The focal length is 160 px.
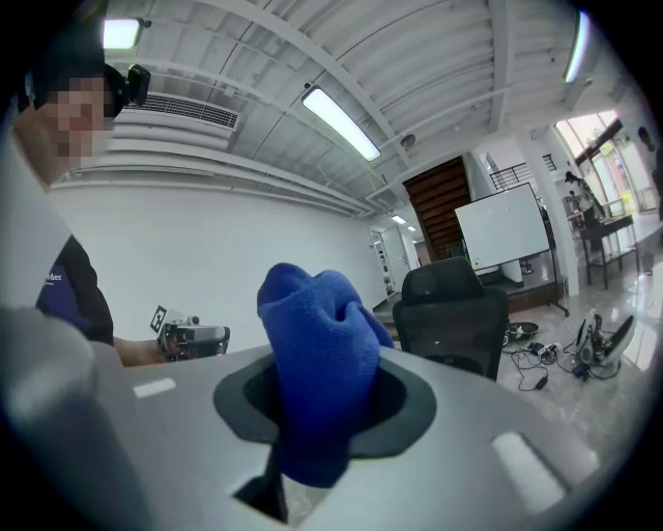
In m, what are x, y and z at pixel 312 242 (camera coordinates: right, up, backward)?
(-0.278, 0.323, -2.522)

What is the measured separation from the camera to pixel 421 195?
3.028 meters

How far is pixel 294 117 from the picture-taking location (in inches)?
51.08

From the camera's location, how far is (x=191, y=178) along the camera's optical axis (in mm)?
1299

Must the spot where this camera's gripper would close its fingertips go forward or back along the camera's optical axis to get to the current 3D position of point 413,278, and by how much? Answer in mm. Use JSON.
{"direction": "forward", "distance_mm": 594}

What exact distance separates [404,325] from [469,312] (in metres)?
0.327

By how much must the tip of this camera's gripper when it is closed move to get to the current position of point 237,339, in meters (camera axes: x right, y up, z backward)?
(-0.918, -0.729, -1.262)

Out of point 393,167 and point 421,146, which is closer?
point 421,146

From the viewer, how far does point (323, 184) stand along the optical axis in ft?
8.789

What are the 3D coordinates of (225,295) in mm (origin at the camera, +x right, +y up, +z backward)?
(-1051, -332, -1409)

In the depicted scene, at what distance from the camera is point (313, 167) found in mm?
2201

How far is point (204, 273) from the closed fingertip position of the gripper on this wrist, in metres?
1.713

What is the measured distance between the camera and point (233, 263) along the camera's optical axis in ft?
5.096

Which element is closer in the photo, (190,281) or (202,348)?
(202,348)

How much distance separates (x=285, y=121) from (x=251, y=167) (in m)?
0.617

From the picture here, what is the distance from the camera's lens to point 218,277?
4.588 ft

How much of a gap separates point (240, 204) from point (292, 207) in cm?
83.1

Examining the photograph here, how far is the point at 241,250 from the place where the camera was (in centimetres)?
165.4

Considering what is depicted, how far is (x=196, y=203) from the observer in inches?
53.56

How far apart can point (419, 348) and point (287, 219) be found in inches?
86.81

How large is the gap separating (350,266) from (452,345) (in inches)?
102.53

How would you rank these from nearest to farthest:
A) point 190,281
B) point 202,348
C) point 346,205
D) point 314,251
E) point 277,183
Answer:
point 202,348
point 190,281
point 277,183
point 314,251
point 346,205

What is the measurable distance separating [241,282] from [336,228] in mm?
2078

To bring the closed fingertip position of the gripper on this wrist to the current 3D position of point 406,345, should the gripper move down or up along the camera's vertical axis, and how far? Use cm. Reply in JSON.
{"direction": "down", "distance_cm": 37.8}

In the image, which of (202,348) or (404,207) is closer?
(202,348)

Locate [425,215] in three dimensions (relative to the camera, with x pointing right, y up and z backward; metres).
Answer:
(2.291, 1.124, -3.360)

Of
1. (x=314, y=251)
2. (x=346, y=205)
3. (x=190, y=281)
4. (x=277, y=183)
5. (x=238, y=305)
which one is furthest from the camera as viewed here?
(x=346, y=205)
